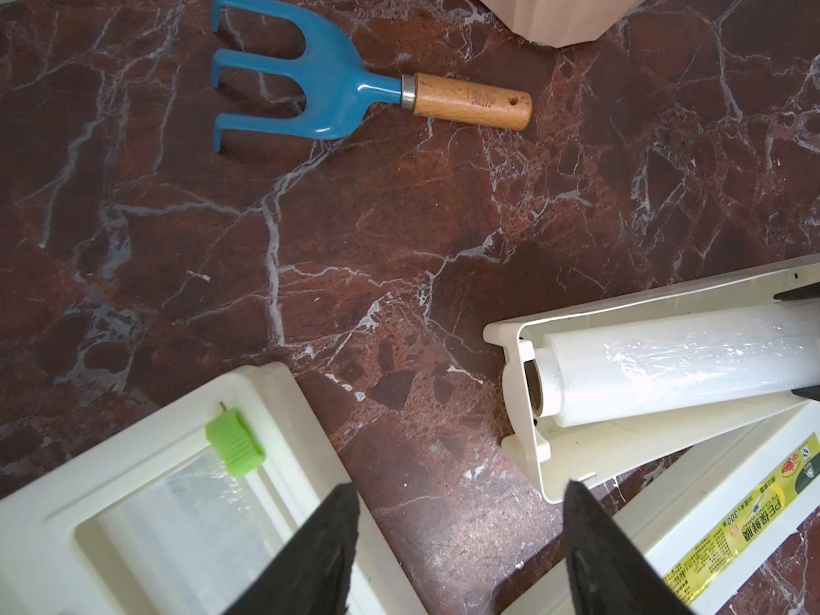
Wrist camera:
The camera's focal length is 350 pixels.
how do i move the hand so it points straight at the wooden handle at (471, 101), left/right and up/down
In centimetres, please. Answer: right 0.8 centimeters and up 9.7 centimeters
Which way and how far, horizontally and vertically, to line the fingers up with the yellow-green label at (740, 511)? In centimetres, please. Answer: right 20.8 centimeters and down 15.5 centimeters
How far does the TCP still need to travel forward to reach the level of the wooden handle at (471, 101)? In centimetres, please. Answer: 19.0 centimeters
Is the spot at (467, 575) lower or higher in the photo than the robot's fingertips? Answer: lower
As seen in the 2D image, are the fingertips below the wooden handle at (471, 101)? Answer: yes
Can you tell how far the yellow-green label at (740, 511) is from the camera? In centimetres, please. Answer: 25.5 centimeters
